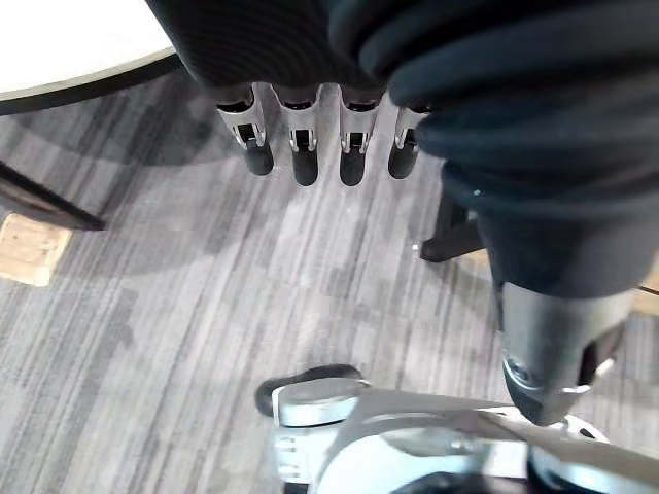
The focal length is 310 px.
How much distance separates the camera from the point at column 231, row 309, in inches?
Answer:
22.5 inches.
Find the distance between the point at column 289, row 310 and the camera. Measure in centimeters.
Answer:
58.4 centimeters.
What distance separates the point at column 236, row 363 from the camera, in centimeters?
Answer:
55.5 centimeters.
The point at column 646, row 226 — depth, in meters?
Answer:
0.056 meters.
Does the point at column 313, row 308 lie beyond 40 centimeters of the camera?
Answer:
Yes.
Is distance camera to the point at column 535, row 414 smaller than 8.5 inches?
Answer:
Yes.
